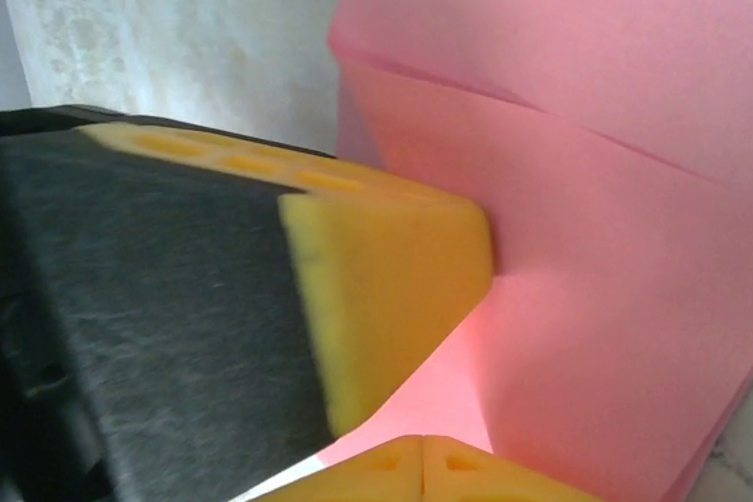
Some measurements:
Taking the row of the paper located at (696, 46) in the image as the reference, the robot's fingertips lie below it.
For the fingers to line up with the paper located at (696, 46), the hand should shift 32 millimeters right.
